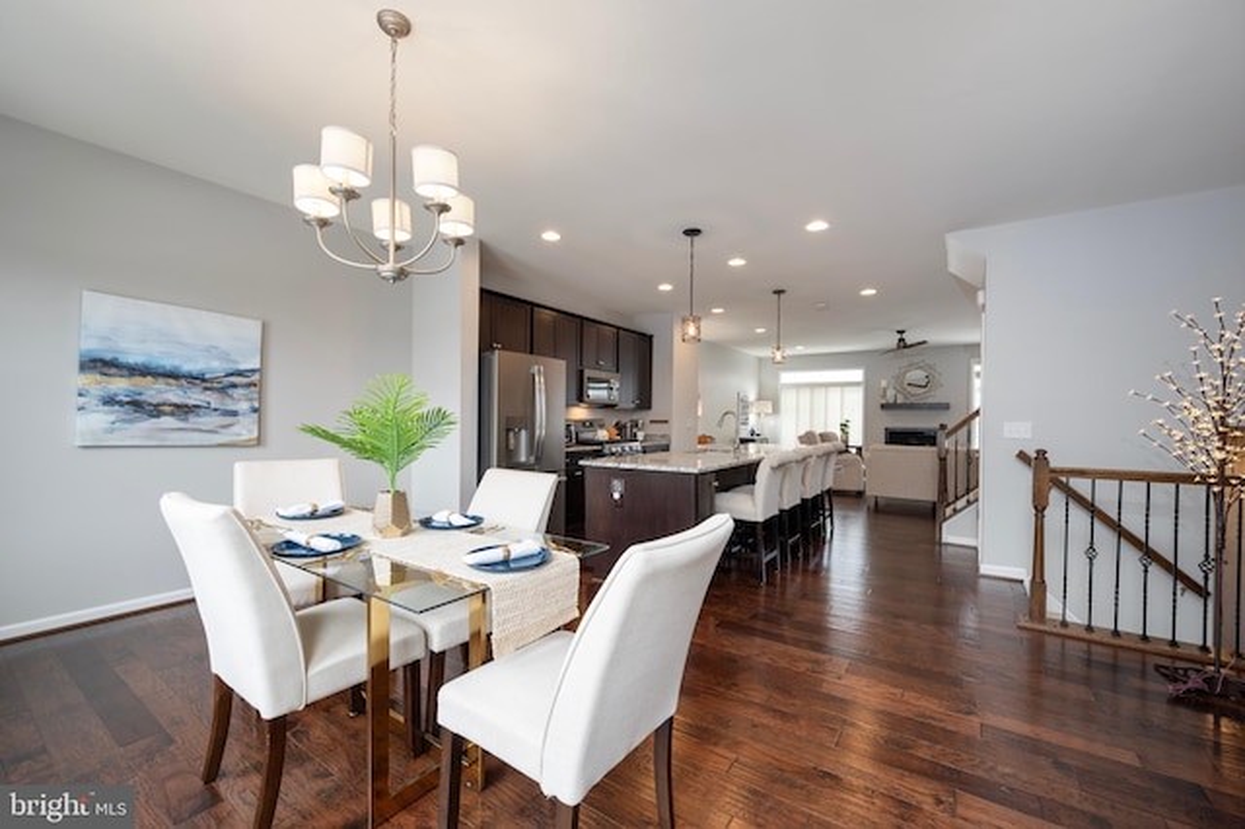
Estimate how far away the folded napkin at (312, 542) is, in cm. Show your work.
Endpoints: (282, 536), (342, 546)
Physical size ≈ 20.8 cm
Size in pixels = √((342 − 282)² + (546 − 536)²) = 61 px
Focal length ≈ 520 px
Distance = focal length × physical size / size in pixels = 520 × 20.8 / 61 = 177.3 cm
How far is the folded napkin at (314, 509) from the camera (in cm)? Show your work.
Endpoints: (275, 513), (345, 508)
Physical size ≈ 30.8 cm
Size in pixels = √((345 − 275)² + (513 − 508)²) = 70 px
Distance = focal length × physical size / size in pixels = 520 × 30.8 / 70 = 228.8 cm
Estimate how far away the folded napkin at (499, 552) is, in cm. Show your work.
Endpoints: (463, 560), (543, 545)
Physical size ≈ 25.7 cm
Size in pixels = √((543 − 463)² + (560 − 545)²) = 81 px
Distance = focal length × physical size / size in pixels = 520 × 25.7 / 81 = 165.0 cm
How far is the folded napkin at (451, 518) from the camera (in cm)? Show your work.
Endpoints: (431, 517), (477, 521)
Physical size ≈ 19.4 cm
Size in pixels = √((477 − 431)² + (521 − 517)²) = 46 px
Distance = focal length × physical size / size in pixels = 520 × 19.4 / 46 = 219.3 cm
